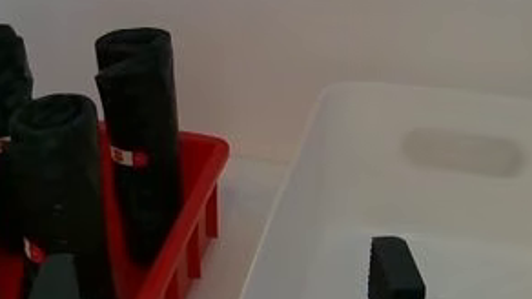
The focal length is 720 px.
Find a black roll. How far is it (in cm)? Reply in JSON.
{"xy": [133, 57], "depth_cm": 42.2}
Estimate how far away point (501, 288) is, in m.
0.453
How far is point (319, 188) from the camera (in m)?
0.481
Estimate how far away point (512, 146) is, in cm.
46.6
